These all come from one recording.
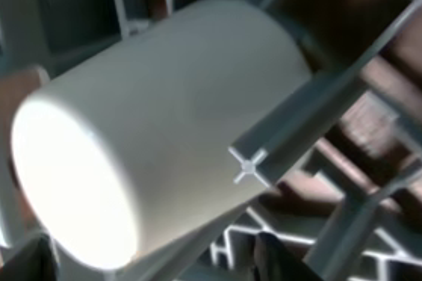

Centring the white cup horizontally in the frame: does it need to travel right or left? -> right
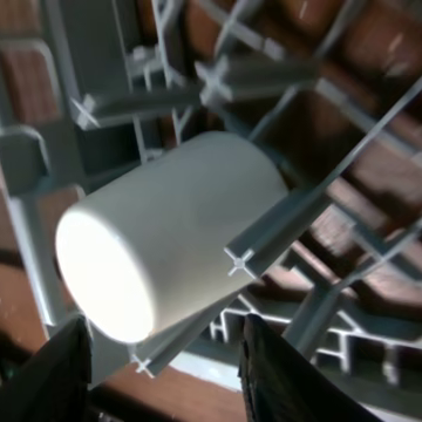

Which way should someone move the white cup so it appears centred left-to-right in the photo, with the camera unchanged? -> right
